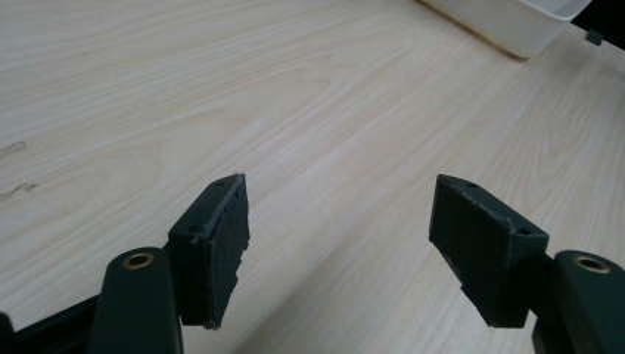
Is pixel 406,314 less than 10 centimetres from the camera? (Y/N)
N
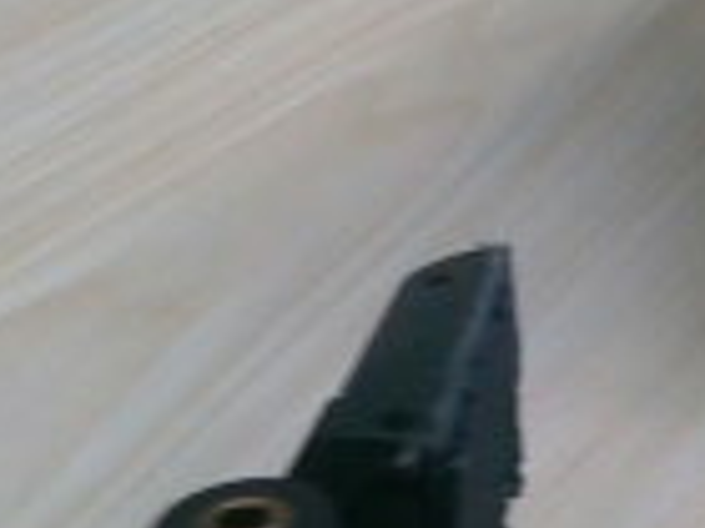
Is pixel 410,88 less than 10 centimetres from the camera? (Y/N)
N
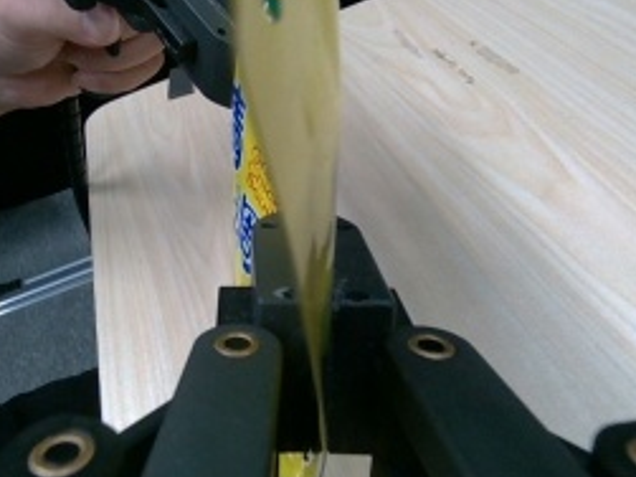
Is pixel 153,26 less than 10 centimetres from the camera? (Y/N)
N
